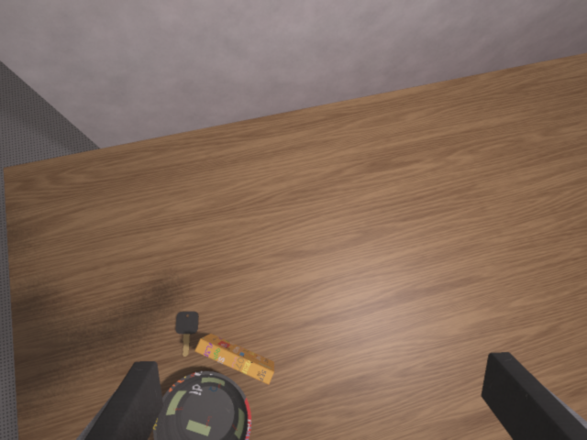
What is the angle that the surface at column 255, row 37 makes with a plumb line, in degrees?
0
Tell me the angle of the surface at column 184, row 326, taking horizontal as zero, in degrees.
0
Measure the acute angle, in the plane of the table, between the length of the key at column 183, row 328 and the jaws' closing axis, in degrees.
89
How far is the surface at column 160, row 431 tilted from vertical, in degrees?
27
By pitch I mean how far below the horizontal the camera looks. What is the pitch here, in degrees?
76
